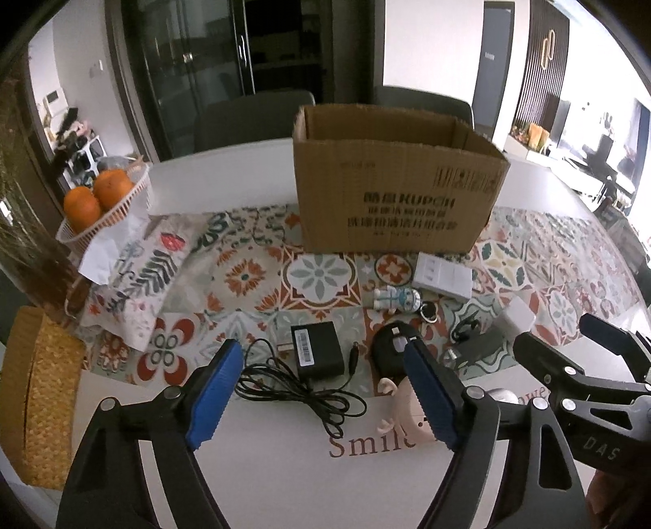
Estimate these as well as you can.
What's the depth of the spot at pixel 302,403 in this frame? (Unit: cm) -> 21.3 centimeters.
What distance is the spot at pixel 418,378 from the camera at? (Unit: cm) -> 8.9 centimeters.
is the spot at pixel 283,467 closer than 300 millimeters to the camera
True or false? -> True.
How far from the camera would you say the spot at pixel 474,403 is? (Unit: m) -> 0.061 meters.
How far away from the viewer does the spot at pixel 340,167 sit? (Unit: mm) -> 216 millimeters.
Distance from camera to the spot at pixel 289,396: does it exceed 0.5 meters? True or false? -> False.
